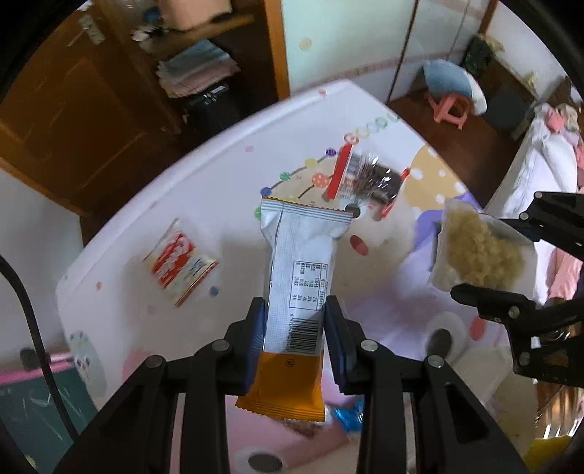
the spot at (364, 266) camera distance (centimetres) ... 22.3
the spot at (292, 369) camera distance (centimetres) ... 10.8
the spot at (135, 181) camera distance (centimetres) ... 107.0
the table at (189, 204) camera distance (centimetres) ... 25.3
